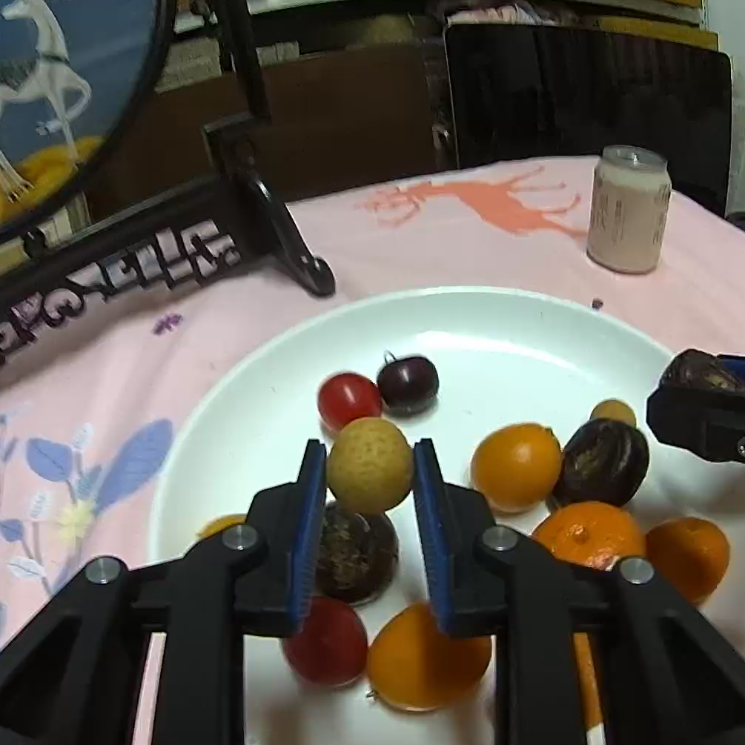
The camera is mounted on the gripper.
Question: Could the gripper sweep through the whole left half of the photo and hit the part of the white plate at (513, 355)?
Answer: No.

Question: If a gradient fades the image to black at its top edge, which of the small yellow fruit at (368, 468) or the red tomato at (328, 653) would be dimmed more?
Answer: The small yellow fruit.

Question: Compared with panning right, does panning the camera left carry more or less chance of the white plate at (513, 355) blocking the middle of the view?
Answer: Less.

